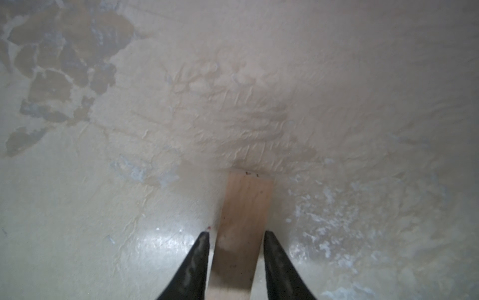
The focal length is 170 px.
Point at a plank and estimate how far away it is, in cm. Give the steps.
Location: (243, 218)
Edge pixels: (217, 233), (261, 242)
Apparent span = sqrt((261 - 217)^2 + (242 - 233)^2) = 45 px
True span ≈ 2.3 cm
Distance from the camera = focal length * true span / apparent span = 170 * 2.3 / 45 = 8.7 cm
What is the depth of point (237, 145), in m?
0.10
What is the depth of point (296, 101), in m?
0.10
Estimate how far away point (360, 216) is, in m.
0.10
